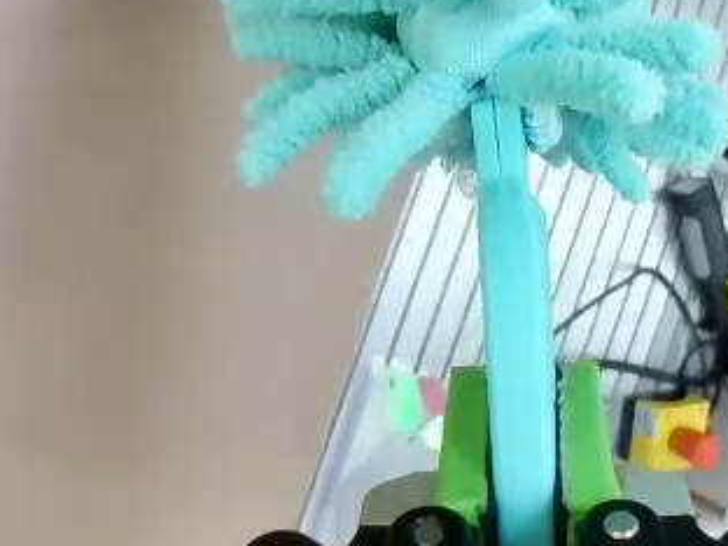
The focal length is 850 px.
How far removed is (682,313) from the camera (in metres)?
0.863

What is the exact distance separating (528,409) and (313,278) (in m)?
0.421

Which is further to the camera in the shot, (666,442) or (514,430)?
(666,442)

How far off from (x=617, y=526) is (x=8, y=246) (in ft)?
1.401

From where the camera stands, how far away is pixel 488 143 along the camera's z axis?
13.4 centimetres

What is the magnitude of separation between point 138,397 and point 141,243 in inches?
3.76

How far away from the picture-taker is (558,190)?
2.540ft

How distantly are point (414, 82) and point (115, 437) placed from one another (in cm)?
42.7

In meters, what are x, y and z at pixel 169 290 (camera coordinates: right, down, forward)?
(-0.118, 0.012, 0.504)

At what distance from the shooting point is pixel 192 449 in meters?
0.531

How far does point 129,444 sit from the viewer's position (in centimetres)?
51.2

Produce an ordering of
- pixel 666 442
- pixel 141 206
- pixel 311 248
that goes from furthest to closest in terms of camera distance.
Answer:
pixel 666 442 > pixel 311 248 > pixel 141 206

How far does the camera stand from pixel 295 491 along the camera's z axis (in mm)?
567

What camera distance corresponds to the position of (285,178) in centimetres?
52.1

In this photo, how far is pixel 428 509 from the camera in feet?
0.386

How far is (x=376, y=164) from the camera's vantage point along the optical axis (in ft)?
0.449

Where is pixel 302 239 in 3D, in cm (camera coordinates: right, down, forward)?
(-3.9, -2.1, 53.4)

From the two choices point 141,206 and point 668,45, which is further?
point 141,206

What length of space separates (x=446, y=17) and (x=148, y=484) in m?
0.455

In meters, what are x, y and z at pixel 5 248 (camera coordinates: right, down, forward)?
(-0.207, -0.011, 0.459)

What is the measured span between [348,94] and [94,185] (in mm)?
368

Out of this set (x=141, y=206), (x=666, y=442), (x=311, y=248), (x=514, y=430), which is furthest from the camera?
(x=666, y=442)
